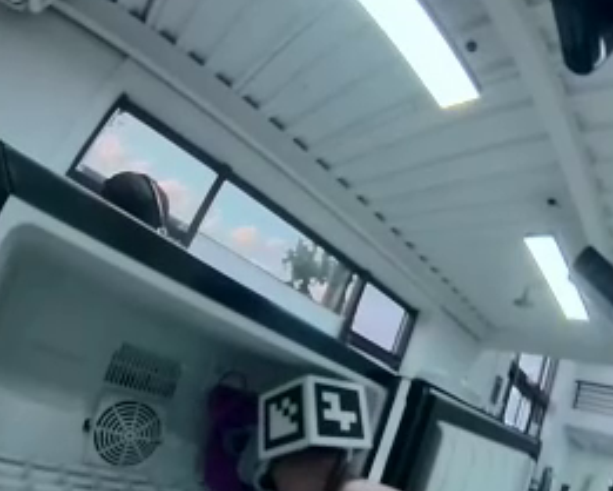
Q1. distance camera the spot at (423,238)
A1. It's roughly 317.2 cm from the lens.

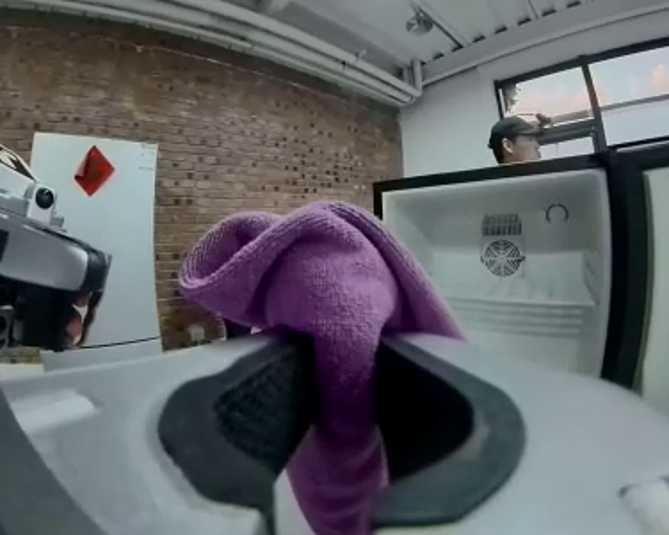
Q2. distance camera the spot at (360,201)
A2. It's roughly 249.1 cm from the lens.

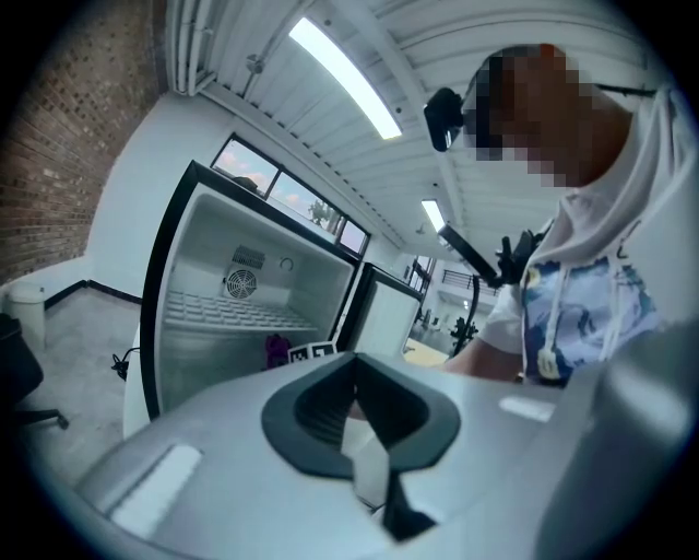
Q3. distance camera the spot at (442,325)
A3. It's roughly 374.5 cm from the lens.

